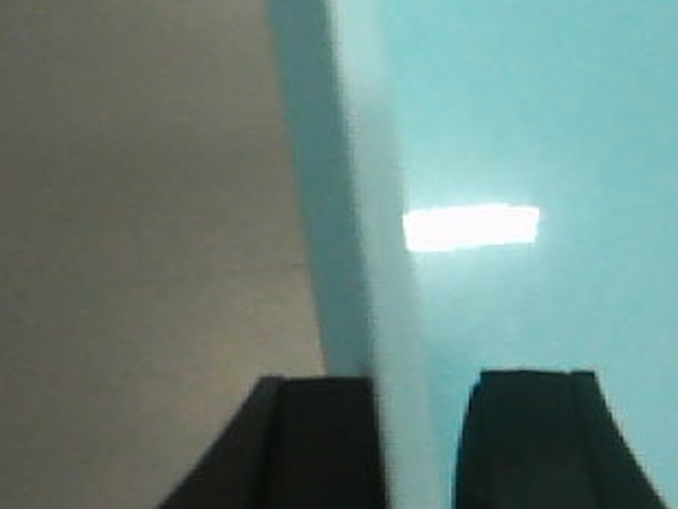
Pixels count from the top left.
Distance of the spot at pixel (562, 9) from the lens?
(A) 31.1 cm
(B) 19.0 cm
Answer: B
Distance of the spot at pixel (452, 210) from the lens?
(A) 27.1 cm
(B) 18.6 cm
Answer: B
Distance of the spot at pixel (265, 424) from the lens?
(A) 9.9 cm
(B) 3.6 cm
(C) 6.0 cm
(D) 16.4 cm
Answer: A
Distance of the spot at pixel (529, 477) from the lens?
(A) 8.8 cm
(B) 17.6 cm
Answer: A
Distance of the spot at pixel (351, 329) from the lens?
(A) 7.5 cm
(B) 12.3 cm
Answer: B
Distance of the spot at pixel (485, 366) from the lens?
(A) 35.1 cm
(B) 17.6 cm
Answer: B
